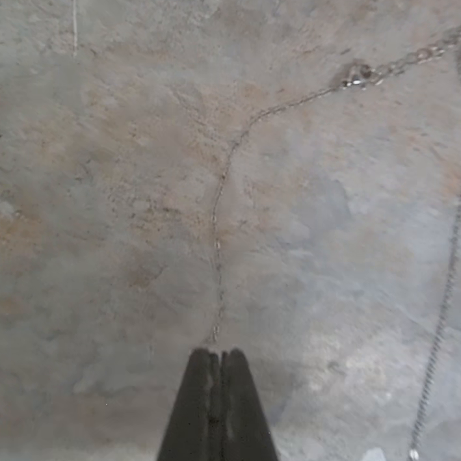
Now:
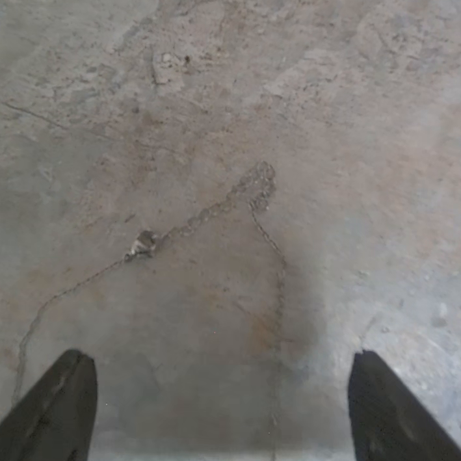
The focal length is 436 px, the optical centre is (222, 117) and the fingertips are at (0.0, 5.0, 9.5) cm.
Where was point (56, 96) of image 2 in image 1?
out of view
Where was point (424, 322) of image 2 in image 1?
out of view
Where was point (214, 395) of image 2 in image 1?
[401, 232]
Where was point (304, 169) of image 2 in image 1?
out of view
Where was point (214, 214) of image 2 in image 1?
[423, 61]
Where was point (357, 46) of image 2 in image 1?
out of view
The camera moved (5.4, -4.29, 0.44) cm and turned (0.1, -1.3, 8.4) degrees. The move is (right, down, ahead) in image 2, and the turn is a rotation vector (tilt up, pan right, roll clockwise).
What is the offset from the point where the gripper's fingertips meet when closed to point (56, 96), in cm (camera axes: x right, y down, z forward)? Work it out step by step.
Same point in image 1: out of view, so can't triangulate
Depth by eye ~ 10.6 cm
Right of the camera = (x - centre x) * depth / focal length = (56 - 222) * 10.6 / 436 = -4.0 cm
Down from the camera = (y - centre y) * depth / focal length = (96 - 117) * 10.6 / 436 = -0.5 cm
From the fingertips = (right, down, depth) - fingertips = (-4.0, -0.5, 10.6) - (0.0, 5.0, 9.5) = (-4.0, -5.5, 1.1) cm
Would the fingertips close on that exact spot? no
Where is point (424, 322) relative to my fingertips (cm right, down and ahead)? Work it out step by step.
Same point in image 1: out of view, so can't triangulate
Depth by eye ~ 10.7 cm
Right of the camera ~ 5.0 cm
Down from the camera ~ 4.7 cm
From the fingertips = (right, down, depth) - fingertips = (5.0, 4.7, 10.7) - (0.0, 5.0, 9.5) = (5.0, -0.3, 1.2) cm
Would the fingertips close on that exact spot? maybe
